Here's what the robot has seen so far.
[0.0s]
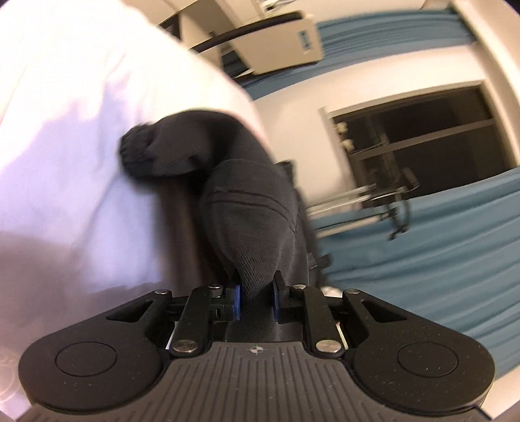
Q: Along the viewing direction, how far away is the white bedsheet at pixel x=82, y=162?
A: 12.5 cm.
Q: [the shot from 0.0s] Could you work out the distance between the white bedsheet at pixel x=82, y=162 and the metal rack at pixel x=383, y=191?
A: 115.8 cm.
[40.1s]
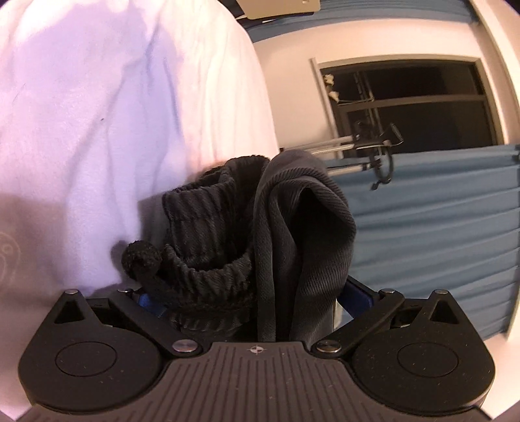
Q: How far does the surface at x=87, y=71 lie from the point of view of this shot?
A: 8.9 cm.
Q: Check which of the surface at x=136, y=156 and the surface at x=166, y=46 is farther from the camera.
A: The surface at x=166, y=46.
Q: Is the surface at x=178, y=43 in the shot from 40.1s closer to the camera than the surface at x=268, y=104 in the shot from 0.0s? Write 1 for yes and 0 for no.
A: 1
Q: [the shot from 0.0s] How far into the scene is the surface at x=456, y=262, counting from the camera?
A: 111.3 cm.
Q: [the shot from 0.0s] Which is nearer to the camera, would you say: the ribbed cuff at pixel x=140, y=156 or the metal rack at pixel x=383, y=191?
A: The ribbed cuff.
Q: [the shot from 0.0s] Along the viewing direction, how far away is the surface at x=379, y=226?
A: 129.9 cm.
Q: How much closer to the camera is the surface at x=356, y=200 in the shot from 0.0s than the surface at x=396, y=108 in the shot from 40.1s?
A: 26.5 cm.
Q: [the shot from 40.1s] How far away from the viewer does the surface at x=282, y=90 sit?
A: 141.5 cm.
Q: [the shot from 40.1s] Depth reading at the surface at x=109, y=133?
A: 11.0 cm.
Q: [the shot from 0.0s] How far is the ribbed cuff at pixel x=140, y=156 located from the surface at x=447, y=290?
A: 169.2 cm.
